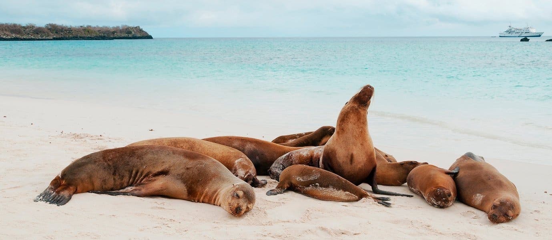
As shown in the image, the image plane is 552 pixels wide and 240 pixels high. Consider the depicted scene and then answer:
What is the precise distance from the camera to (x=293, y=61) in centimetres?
3497

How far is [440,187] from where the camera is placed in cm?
453

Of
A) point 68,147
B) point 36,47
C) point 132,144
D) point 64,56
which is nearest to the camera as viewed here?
point 132,144

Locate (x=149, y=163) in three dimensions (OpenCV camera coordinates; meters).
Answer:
(-1.19, 0.41, 4.44)

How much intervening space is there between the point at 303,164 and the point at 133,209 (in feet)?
7.19

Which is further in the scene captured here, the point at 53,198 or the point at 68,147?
the point at 68,147

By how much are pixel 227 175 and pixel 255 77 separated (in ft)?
60.1

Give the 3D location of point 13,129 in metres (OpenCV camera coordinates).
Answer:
(-4.08, 0.15, 7.30)

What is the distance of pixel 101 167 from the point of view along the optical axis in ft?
14.3

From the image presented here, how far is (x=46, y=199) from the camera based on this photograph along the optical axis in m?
3.97

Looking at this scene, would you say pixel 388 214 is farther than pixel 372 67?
No

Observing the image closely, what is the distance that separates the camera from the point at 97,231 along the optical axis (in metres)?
3.25

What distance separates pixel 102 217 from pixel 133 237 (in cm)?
55

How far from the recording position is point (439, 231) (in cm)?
377

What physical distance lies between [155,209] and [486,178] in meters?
3.19

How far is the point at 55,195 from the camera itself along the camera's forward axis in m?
4.02

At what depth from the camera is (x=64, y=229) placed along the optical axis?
3.23m

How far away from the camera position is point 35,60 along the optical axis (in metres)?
33.1

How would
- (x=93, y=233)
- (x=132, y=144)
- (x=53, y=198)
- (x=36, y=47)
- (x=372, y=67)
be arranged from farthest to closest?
(x=36, y=47) → (x=372, y=67) → (x=132, y=144) → (x=53, y=198) → (x=93, y=233)

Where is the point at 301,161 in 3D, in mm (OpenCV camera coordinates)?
(299, 479, 5488)

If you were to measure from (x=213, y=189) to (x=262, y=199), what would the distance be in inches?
20.1

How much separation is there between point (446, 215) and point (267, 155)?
7.35 feet

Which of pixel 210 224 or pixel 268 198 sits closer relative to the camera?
pixel 210 224
